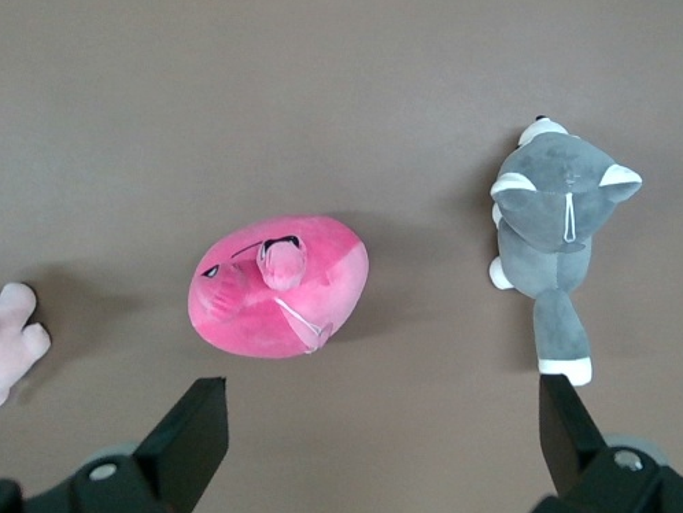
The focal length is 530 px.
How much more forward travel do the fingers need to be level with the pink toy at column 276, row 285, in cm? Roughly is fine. 29 cm
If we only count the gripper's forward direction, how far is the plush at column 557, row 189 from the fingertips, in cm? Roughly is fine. 32 cm
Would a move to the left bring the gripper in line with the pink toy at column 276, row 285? yes
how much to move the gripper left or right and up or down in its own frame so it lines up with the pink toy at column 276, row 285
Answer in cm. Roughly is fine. left 11 cm, down 6 cm
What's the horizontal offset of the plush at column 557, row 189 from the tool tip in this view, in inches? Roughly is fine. right 6 in
